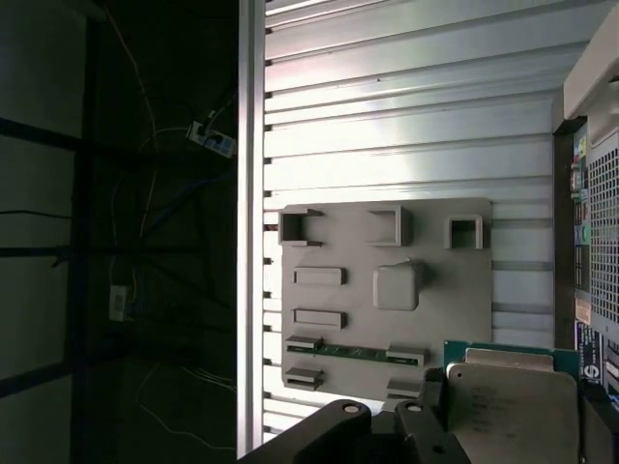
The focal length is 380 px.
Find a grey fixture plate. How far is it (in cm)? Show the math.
Position in the image: (455, 309)
Edge pixels: (282, 300), (491, 297)
Span in the image = sqrt((491 - 282)^2 + (300 - 297)^2) = 209 px
Real span: about 20.2 cm
Depth = focal length * real span / span in the image = 380 * 20.2 / 209 = 36.7 cm
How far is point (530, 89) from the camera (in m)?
0.335
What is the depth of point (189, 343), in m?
1.477
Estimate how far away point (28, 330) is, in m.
1.492
